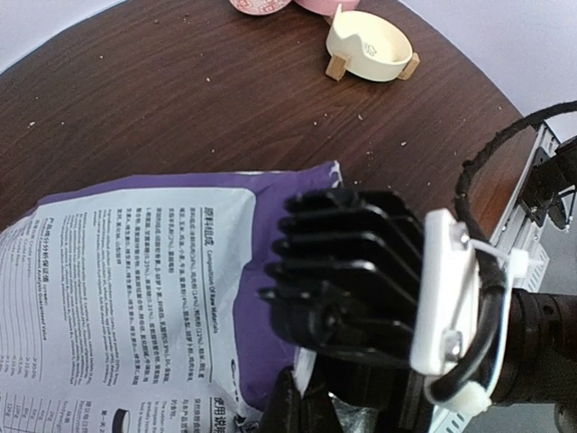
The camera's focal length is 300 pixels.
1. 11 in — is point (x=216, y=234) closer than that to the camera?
Yes
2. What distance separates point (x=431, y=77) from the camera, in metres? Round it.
0.46 m
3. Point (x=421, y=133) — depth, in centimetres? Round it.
40 cm
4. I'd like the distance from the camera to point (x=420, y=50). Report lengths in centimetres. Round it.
48 cm
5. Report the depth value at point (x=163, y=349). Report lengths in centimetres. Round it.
15 cm
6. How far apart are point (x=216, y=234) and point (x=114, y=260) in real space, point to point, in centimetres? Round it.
6 cm
